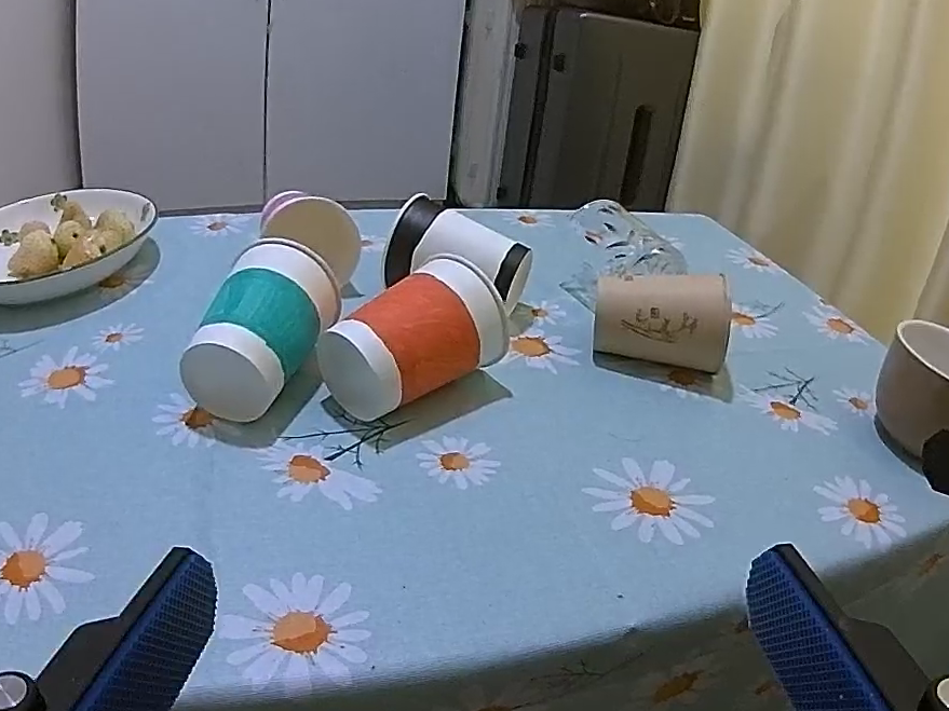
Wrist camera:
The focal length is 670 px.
<question>In the photo, does the brown paper cup @ column 677, row 322 lie right or left of the beige mug @ column 941, row 380?</question>
<answer>left</answer>
<question>From what you can see, is the brown paper cup @ column 677, row 322 too wide to fit between fingers opened to 100 mm? Return a boolean.</question>
<answer>false</answer>
